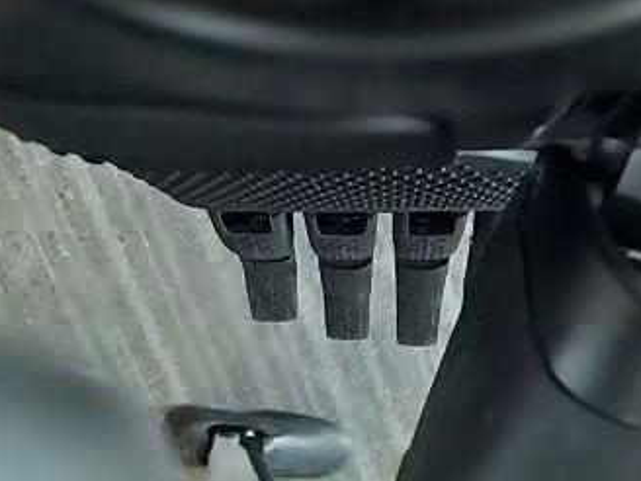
- camera distance the surface at x=315, y=440 minus the surface at x=589, y=198: 0.58 m
- the surface at x=348, y=470 or the surface at x=405, y=233 in front: The surface at x=405, y=233
- depth at the surface at x=34, y=315: 0.62 m
- distance from the surface at x=348, y=470 to the surface at x=405, y=233: 0.62 m
- viewer distance to the surface at x=370, y=438: 0.68 m
- the surface at x=491, y=196 depth from viewpoint: 0.08 m
